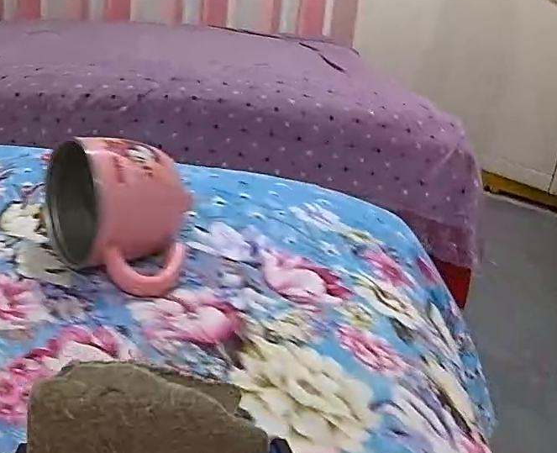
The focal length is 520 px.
If I'm looking through this camera, how far away is the surface at 46,234? A rough figure will do.

31 cm

how far away is the surface at 48,446 from the camera in this shot
A rough figure will do.

9 cm

From where this photo was taken, how far away is the surface at 211,248? A rough figure will do.

33 cm

dist the surface at 195,321 to the surface at 211,248? A rough figure will do.

8 cm

Distance of the surface at 48,446 relative to the surface at 19,182? A rough figure will do.

32 cm

Now find how far the surface at 165,431 is from the surface at 46,234. A rough figure will do.

25 cm

How far does the camera sit from the surface at 165,431? A rough figure will do.

10 cm

Say the depth of the surface at 19,182. A rough figure will do.

36 cm

